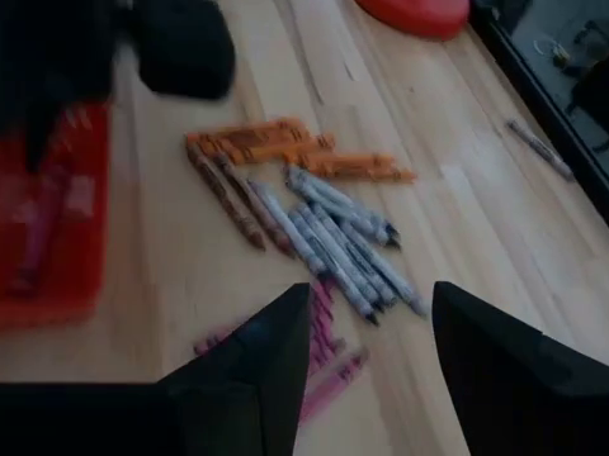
Prompt: How far away from the viewer does point [231, 317] sit in mm?
Response: about 232 millimetres

Prompt: How far away from the viewer does point [182, 46] sit in mm?
Response: about 160 millimetres

Prompt: How far away from the viewer does point [523, 237] sit in mm?
Response: about 322 millimetres

Prompt: How far away from the viewer does point [497, 394] sit in mm?
Response: about 70 millimetres

